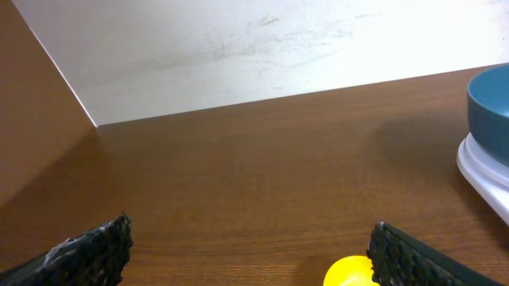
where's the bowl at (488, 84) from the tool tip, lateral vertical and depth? right: 0.277 m, then up: 0.002 m, then forward: 0.232 m
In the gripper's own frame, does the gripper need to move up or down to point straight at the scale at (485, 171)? down
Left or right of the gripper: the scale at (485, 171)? right
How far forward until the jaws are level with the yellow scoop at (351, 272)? 0.074 m
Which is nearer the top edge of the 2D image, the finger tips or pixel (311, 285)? the finger tips
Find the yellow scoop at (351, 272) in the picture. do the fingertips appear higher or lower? higher
